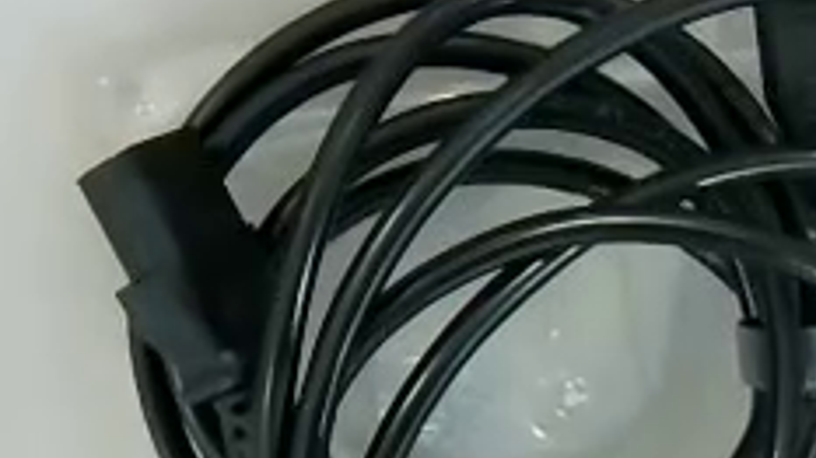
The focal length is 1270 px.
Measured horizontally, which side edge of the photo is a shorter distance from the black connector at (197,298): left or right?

left

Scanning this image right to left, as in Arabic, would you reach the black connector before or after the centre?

after

